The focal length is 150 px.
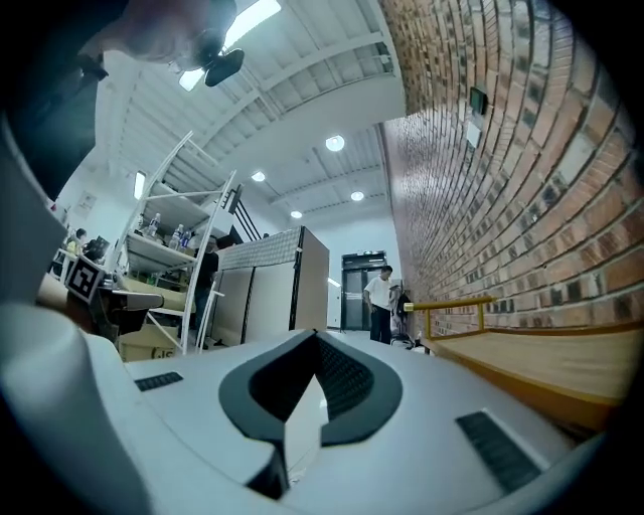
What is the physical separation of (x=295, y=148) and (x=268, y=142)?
1.274 feet

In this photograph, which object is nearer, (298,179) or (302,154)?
(302,154)

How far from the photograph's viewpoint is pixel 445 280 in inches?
41.50

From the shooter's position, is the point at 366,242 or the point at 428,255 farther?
the point at 366,242

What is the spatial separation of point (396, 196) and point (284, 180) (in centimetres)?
451.6

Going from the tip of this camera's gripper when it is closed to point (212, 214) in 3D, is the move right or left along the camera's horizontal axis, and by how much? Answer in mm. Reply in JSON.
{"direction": "left", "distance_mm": 891}

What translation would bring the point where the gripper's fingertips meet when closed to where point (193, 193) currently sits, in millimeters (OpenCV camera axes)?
(-987, -548, 865)

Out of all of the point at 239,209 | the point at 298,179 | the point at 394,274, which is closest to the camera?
the point at 239,209

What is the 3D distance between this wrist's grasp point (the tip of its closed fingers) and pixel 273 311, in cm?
183.1

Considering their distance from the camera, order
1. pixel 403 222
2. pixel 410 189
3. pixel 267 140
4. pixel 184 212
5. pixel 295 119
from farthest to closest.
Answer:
pixel 403 222
pixel 410 189
pixel 267 140
pixel 295 119
pixel 184 212

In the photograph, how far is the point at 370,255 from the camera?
593.7 cm

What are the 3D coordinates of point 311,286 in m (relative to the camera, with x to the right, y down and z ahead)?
(-0.082, 0.409, 1.975)

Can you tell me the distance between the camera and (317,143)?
5.005 ft

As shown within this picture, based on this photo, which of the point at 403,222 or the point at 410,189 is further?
the point at 403,222

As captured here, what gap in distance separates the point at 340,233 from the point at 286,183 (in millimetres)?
3277

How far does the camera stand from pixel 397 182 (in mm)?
2915

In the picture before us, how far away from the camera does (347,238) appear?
6601 millimetres

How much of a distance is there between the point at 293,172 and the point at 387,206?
4281 millimetres

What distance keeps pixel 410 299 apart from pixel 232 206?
530.0 centimetres

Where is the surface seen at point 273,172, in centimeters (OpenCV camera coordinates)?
(-176.5, -329.6, 548.7)

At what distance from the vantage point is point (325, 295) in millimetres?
2318

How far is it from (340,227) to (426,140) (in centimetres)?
607.3

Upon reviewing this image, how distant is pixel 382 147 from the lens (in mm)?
3964

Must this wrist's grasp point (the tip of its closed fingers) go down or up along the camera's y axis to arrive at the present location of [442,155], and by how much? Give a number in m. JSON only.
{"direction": "up", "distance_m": 0.710}

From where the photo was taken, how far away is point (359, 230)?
6.481 metres

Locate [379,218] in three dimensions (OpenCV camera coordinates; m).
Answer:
(2.699, -1.585, 6.222)

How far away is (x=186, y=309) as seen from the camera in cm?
86.2
